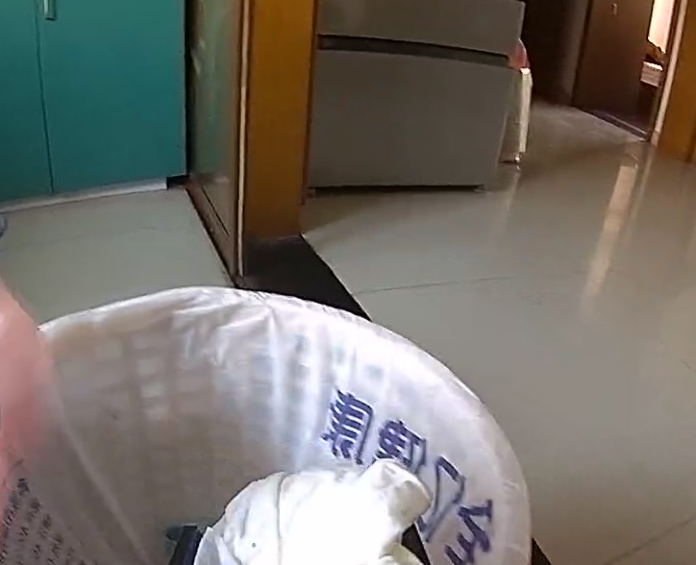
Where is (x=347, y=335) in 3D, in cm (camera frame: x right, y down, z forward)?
(0.0, 3.1, 34.7)

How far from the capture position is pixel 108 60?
1.554 metres

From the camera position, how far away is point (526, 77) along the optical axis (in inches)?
90.37

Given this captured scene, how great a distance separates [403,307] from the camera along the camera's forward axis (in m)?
1.346

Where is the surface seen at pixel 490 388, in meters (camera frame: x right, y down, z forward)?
(0.279, 0.199, 1.115)

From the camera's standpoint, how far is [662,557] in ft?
2.519

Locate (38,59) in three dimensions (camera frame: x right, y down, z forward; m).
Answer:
(-0.859, -0.686, 1.463)

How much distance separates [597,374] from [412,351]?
3.368 ft

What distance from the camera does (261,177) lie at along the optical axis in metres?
1.359

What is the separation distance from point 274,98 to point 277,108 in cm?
2.7

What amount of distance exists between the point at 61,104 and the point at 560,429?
61.51 inches

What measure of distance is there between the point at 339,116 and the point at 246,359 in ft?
4.926

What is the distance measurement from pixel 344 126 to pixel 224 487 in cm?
152.5

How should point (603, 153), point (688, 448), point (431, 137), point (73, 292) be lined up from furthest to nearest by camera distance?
point (603, 153) → point (431, 137) → point (73, 292) → point (688, 448)

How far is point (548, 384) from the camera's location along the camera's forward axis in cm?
114.9

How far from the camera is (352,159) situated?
1.850 meters

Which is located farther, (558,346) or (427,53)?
(427,53)

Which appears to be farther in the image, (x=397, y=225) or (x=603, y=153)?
(x=603, y=153)

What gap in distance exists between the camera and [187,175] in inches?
72.88

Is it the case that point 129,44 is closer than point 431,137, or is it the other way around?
point 129,44

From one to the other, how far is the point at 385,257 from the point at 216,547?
1.470 m

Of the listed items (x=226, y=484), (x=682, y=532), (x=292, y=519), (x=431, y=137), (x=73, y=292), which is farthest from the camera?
(x=431, y=137)

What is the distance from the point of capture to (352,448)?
0.344m
